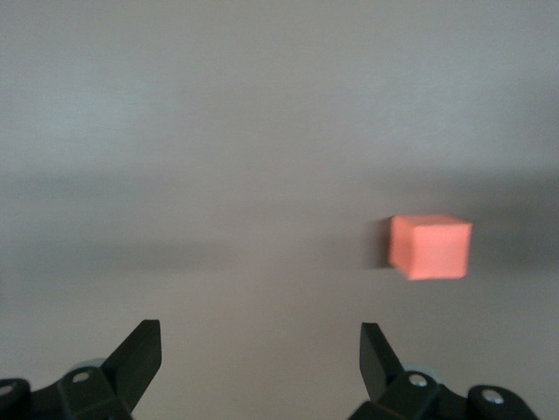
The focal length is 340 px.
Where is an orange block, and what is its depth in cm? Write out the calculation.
Location: (430, 248)
Edge pixels: (390, 247), (468, 247)
Span in pixels = 468 − 390 = 78 px
Actual span ≈ 8.4 cm
Depth = focal length × actual span ÷ span in pixels = 340 × 8.4 ÷ 78 = 36.6 cm
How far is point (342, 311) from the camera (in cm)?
43.2
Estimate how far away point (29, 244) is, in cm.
40.5
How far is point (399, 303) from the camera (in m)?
0.43
